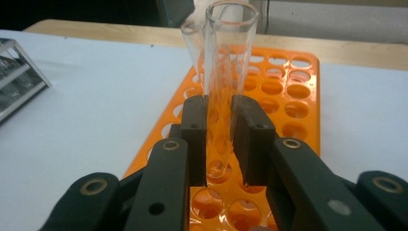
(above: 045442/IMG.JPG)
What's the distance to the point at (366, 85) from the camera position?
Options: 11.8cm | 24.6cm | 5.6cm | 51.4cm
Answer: 24.6cm
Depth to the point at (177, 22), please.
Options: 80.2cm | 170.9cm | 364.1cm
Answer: 170.9cm
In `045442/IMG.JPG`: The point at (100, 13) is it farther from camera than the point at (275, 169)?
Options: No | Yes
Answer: Yes
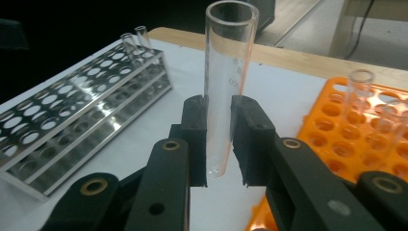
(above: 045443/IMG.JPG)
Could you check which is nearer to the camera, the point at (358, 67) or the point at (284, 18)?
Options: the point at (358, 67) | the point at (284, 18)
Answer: the point at (358, 67)
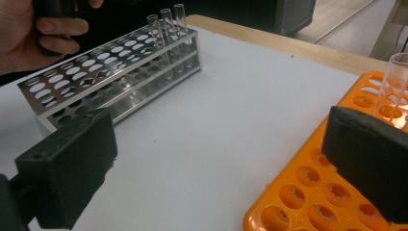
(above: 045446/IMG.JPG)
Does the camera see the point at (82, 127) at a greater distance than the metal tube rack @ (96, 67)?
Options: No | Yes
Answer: No
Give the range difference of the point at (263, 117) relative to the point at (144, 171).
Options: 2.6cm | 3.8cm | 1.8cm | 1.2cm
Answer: 3.8cm
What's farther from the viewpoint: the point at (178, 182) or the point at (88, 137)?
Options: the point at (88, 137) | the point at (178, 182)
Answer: the point at (178, 182)
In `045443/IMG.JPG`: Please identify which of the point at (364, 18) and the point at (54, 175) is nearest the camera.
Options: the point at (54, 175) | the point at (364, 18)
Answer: the point at (54, 175)
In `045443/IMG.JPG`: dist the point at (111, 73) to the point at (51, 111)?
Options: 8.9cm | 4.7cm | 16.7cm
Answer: 8.9cm
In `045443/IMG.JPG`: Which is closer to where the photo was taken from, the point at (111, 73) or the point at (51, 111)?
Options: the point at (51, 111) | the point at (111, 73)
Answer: the point at (51, 111)
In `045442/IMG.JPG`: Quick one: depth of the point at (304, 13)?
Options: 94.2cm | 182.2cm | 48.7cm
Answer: 182.2cm
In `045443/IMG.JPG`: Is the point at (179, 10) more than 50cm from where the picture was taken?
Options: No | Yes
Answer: Yes
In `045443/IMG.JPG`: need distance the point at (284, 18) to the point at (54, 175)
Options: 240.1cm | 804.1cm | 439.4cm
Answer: 240.1cm
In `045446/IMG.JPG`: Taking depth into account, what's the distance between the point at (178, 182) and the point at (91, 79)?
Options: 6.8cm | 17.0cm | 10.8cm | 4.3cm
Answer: 17.0cm
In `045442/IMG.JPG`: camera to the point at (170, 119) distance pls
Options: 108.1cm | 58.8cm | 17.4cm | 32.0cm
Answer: 17.4cm
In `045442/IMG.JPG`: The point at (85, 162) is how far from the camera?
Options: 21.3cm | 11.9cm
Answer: 21.3cm
